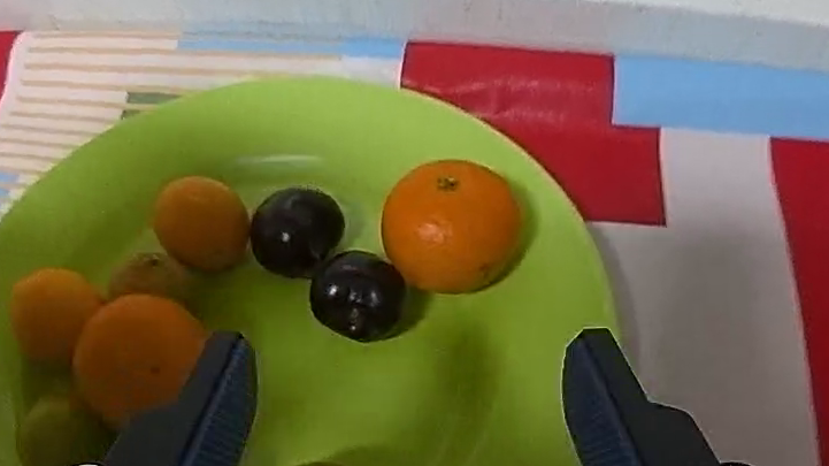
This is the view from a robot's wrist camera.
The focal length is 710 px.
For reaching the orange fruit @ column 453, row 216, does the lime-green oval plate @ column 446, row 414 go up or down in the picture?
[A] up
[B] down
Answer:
A
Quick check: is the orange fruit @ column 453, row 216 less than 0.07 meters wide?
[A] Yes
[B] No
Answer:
A
